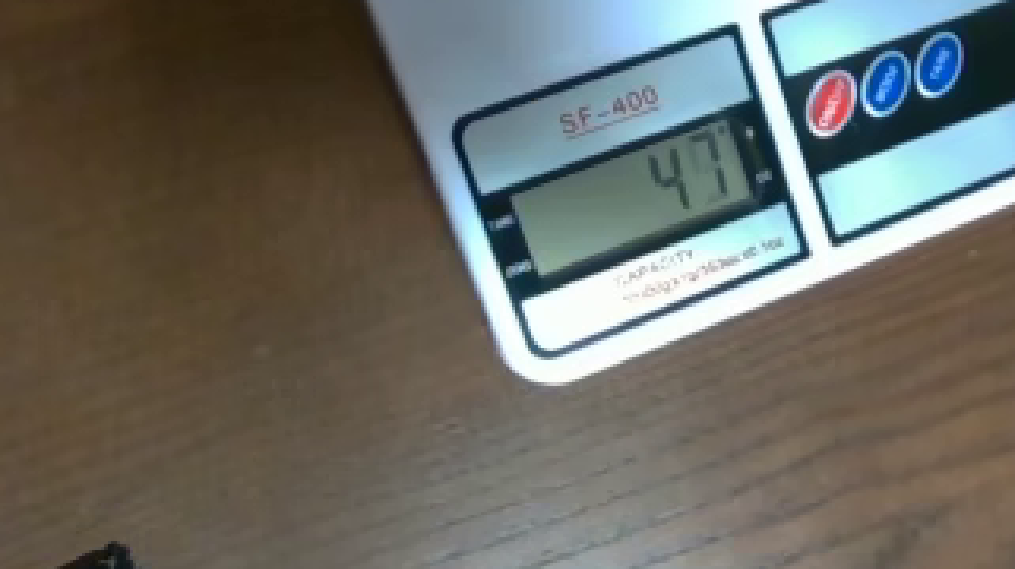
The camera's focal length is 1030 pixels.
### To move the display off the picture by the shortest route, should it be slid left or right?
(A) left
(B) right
(B) right

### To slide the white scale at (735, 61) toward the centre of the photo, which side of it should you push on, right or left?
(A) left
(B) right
(B) right

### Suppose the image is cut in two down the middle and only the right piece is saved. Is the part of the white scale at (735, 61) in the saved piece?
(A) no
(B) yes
(B) yes

